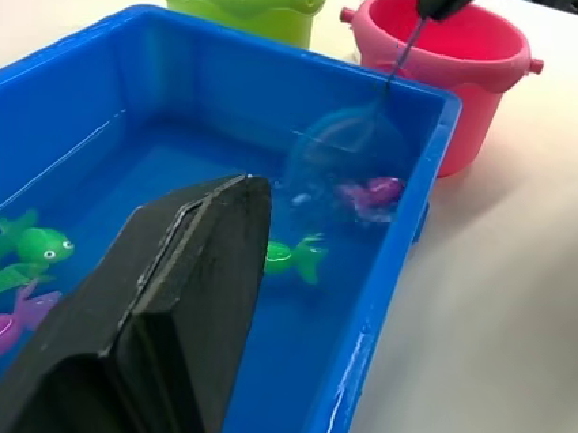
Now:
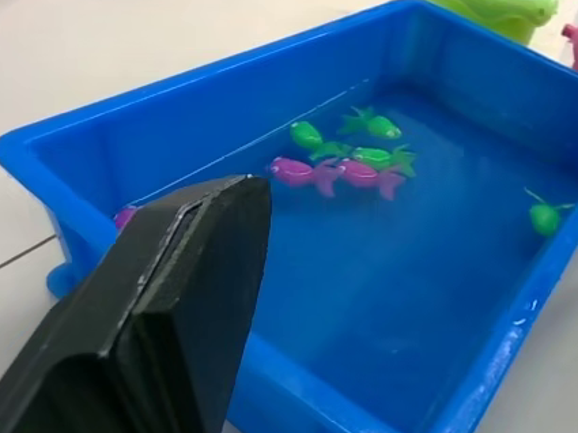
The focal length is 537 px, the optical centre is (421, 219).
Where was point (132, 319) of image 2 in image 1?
on the gripper
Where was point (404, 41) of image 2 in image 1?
[145, 62]
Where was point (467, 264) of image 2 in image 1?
[272, 342]
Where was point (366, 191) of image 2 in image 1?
hidden
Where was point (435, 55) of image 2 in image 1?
[190, 72]
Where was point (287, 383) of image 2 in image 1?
out of view
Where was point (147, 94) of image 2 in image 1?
out of view
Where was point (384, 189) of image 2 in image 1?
hidden
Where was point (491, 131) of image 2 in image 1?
[283, 150]
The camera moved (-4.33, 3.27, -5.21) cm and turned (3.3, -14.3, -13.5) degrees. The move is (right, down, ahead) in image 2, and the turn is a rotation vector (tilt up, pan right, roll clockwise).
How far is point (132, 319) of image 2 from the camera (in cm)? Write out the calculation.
Same point in image 1: it moves with the camera, so can't triangulate
Depth ≈ 5.6 cm
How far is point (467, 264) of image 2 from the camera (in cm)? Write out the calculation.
Same point in image 1: (272, 342)
Lens distortion: small
Corrected for the turn = (272, 342) rotated by (-3.3, 14.3, 13.5) degrees = (380, 347)
Parallax in x = 380 − 467 = -87 px
Pixels from centre = 380 − 421 = -41 px
Depth = (focal length × move right − pixels from centre × move ahead) ÷ parallax = (537 × (-4.33) − (-41) × (-5.21)) ÷ (-87) = (-2325.21 − 213.61) ÷ (-87) = -2538.82 ÷ (-87) = 29.2 cm
